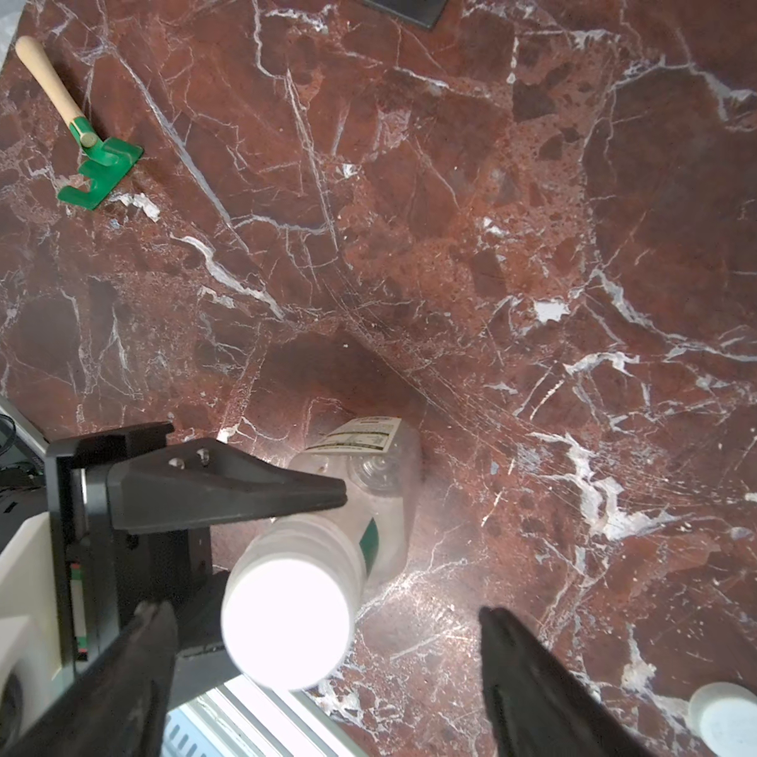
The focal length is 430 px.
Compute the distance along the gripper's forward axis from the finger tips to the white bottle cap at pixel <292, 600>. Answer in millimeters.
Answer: The forward offset of the white bottle cap at pixel <292, 600> from the gripper's fingertips along the gripper's axis is 20 mm.
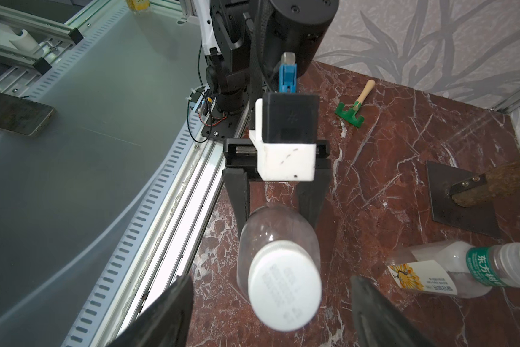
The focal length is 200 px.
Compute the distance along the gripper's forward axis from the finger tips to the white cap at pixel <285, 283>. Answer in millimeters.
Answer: The forward offset of the white cap at pixel <285, 283> from the gripper's fingertips along the gripper's axis is 7 mm.
